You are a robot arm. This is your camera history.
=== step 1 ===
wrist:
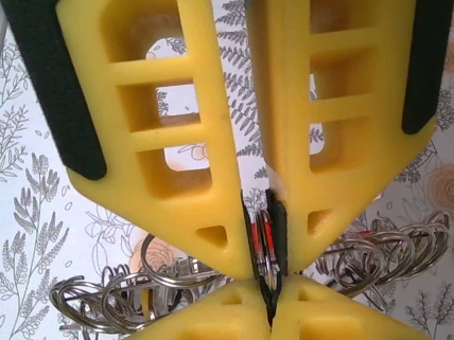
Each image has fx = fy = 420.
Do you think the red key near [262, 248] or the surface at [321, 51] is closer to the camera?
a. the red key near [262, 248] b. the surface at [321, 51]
b. the surface at [321, 51]
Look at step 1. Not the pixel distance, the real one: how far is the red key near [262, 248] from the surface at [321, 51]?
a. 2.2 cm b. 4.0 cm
b. 4.0 cm
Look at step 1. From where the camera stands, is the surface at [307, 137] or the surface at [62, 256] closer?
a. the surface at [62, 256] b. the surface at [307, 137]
b. the surface at [307, 137]
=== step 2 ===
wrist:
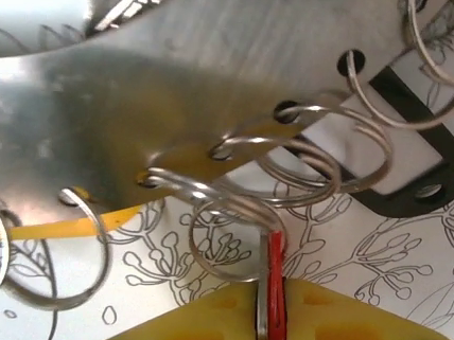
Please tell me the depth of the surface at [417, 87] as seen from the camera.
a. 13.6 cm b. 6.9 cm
b. 6.9 cm
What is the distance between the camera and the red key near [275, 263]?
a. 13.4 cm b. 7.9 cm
b. 7.9 cm
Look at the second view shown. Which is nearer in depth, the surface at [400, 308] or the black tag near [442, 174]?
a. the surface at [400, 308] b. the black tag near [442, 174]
b. the black tag near [442, 174]
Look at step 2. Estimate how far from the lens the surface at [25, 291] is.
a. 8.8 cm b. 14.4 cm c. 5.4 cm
a. 8.8 cm
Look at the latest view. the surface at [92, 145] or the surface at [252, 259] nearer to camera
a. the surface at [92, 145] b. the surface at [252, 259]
a. the surface at [92, 145]
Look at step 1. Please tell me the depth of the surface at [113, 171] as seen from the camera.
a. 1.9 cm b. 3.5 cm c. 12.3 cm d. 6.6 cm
d. 6.6 cm
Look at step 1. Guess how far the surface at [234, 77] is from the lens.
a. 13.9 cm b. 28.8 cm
b. 28.8 cm
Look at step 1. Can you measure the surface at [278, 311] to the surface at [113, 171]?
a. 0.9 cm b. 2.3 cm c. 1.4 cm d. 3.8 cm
d. 3.8 cm
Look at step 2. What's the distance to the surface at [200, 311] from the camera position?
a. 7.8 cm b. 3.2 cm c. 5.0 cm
a. 7.8 cm
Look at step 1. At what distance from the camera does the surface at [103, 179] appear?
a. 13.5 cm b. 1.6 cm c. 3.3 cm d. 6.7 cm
d. 6.7 cm
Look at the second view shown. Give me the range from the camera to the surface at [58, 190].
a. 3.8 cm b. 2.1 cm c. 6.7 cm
c. 6.7 cm
